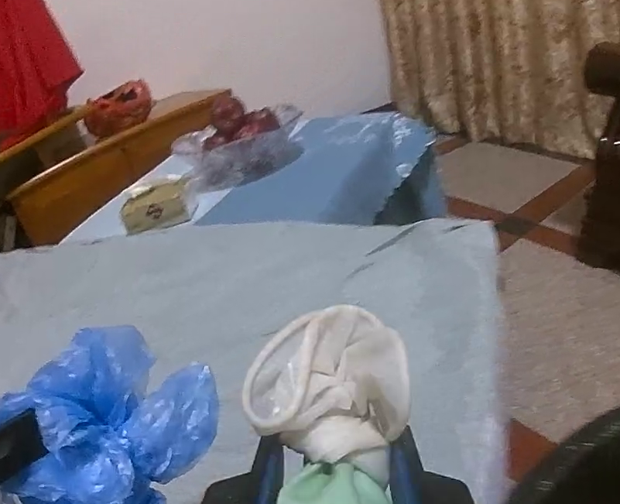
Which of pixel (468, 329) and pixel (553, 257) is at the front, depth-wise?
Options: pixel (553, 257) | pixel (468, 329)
pixel (468, 329)
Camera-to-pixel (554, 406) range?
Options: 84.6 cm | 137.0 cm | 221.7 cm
84.6 cm
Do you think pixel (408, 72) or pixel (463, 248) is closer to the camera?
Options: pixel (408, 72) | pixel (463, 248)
pixel (463, 248)
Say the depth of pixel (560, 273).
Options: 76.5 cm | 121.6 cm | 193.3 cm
121.6 cm
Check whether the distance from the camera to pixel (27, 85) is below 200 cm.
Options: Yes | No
Yes
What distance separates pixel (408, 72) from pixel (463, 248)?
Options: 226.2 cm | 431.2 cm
226.2 cm
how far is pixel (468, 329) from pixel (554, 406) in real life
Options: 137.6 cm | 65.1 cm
65.1 cm
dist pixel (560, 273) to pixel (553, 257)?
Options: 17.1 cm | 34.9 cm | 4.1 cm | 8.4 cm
8.4 cm
